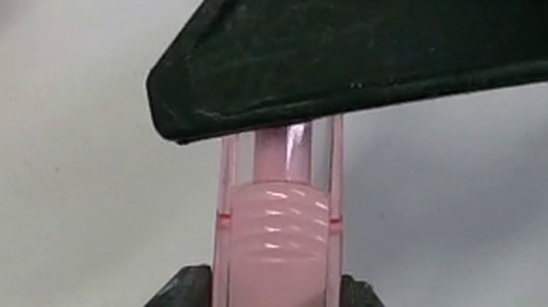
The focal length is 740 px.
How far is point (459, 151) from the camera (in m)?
0.358
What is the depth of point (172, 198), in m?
0.304
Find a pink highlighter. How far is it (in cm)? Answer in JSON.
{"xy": [276, 261], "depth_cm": 14.7}
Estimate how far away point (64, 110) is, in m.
0.309
